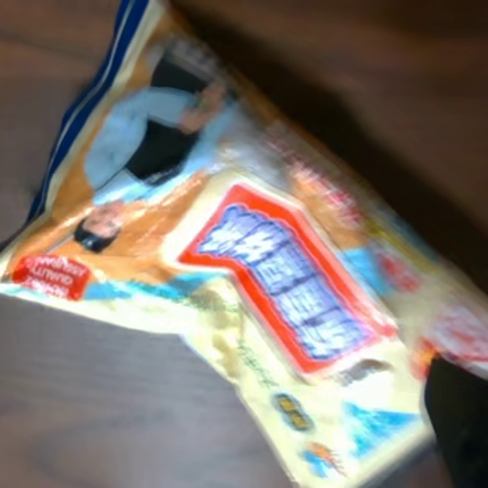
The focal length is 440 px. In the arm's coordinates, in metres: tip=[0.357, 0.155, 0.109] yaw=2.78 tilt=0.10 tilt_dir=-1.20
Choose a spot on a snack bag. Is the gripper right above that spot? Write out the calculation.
Snack bag: at (209, 235)
Where the gripper would land: (203, 263)
Error right in the picture ≈ 0.003 m
Error up in the picture ≈ 0.013 m
Picture right, in the arm's axes = (cos(yaw), sin(yaw)) = (cos(2.78), sin(2.78)) = (-0.935, 0.354)
Picture up, in the arm's axes = (-sin(yaw), cos(yaw)) = (-0.354, -0.935)
Move = error right · picture right + error up · picture up = 0.003 · (-0.935, 0.354) + 0.013 · (-0.354, -0.935) = (-0.007, -0.011) m
New position = tip + move = (0.357, 0.155) + (-0.007, -0.011) = (0.350, 0.144) m
Length of the move = √((-0.007)² + (-0.011)²) = 0.013 m
Lined up (within 0.02 m)? 0.013 < 0.02, so yes
